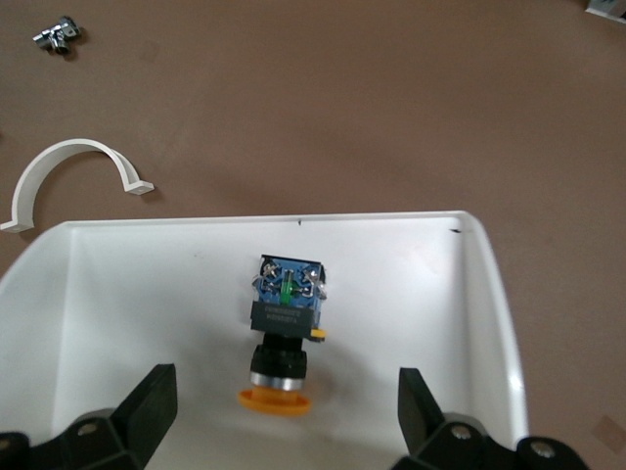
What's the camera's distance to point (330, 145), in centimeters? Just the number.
45.7
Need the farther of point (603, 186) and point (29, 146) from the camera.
point (29, 146)
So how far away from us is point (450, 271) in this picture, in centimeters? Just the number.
21.3
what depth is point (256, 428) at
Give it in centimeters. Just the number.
22.1
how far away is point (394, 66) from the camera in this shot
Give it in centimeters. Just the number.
45.9
